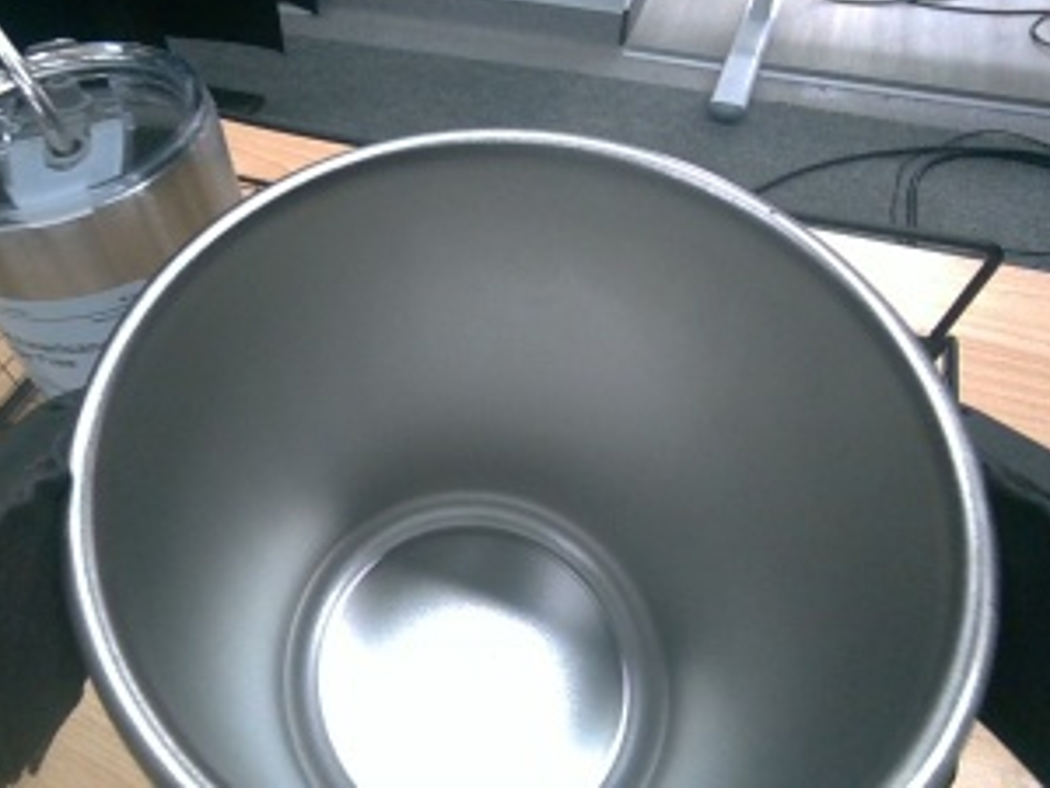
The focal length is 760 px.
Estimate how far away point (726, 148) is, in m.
1.45
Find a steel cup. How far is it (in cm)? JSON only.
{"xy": [526, 474], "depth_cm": 11.2}
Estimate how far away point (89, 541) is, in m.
0.07
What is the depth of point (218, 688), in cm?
8.3
